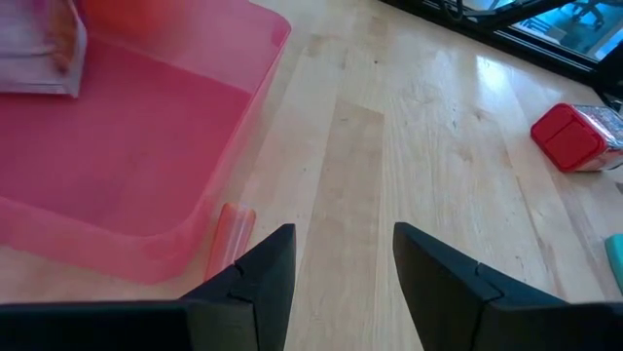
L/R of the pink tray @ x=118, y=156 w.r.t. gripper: Left
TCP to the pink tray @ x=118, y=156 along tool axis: 87 millimeters
